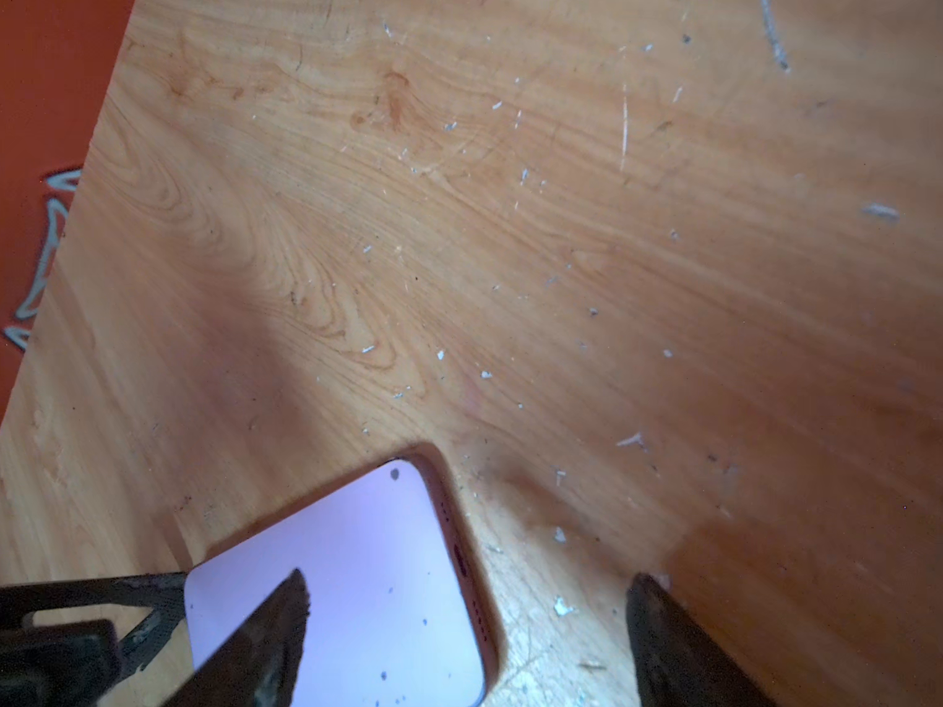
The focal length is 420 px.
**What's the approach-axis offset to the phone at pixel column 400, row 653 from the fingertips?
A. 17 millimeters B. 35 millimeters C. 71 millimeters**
A

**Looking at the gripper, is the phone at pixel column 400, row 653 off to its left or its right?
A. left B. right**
A

